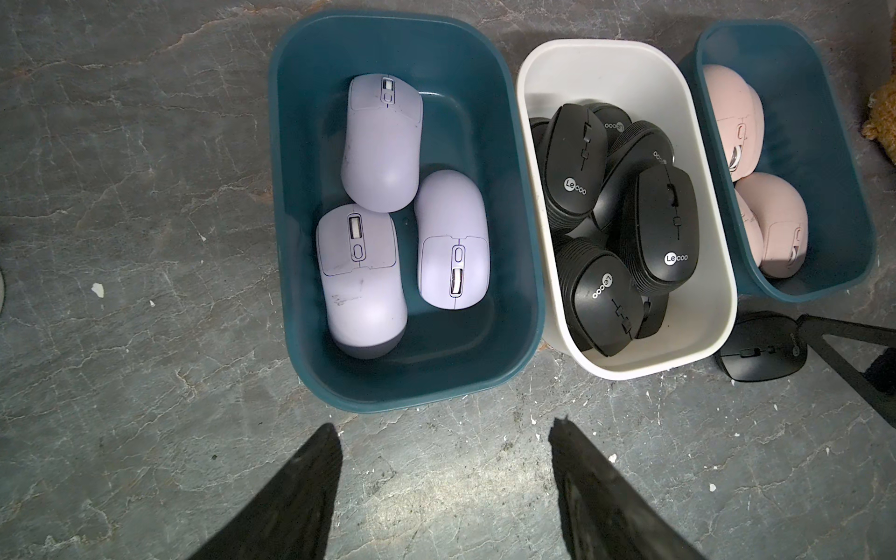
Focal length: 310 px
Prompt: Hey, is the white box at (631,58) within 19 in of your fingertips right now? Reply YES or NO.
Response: YES

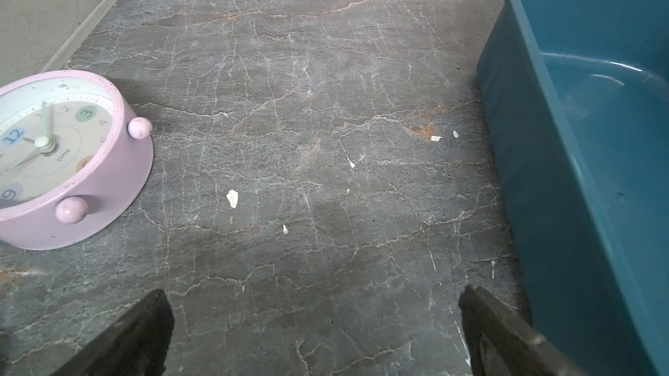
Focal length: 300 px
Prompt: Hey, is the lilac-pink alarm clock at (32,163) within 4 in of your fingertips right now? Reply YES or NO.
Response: NO

